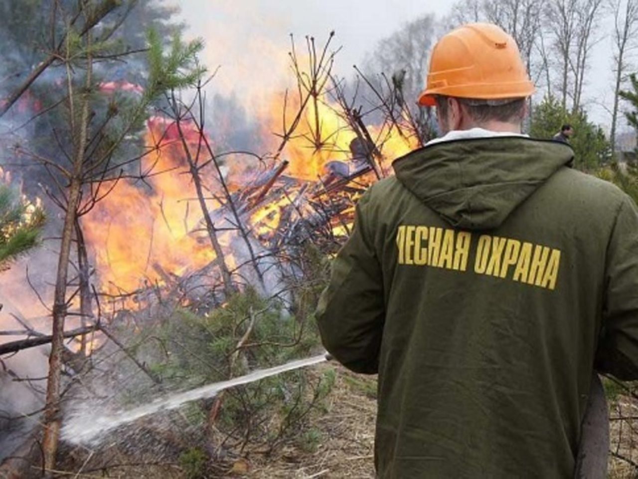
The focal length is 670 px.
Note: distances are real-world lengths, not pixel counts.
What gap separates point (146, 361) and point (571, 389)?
2855 millimetres

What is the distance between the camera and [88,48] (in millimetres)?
3398

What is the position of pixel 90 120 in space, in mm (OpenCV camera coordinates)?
(-1255, -653, 3703)

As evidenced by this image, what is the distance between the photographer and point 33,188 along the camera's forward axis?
23.2 feet

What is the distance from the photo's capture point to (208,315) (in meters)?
4.79

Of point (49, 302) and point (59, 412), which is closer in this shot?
point (59, 412)

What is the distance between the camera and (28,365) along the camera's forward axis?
4.13 meters

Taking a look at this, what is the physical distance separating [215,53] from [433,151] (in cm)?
1055

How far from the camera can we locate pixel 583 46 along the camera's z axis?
36438 mm

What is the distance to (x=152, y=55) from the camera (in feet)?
11.0

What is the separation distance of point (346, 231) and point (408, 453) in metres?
5.81

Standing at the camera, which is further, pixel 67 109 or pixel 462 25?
pixel 67 109

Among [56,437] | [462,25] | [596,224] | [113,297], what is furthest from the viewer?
[113,297]

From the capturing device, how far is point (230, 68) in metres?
11.4

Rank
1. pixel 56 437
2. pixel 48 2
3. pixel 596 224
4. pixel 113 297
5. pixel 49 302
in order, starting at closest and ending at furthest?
pixel 596 224, pixel 56 437, pixel 113 297, pixel 49 302, pixel 48 2

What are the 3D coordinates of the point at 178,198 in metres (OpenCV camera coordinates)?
(-1.65, -0.48, 7.94)

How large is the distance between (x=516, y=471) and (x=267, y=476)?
2594mm

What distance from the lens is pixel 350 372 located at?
5867 mm

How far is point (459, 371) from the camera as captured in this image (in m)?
1.60

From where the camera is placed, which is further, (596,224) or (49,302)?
(49,302)

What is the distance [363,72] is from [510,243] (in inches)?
548

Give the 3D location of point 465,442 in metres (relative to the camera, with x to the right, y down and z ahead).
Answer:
(0.35, 0.48, 1.60)

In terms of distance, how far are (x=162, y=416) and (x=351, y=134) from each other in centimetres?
650
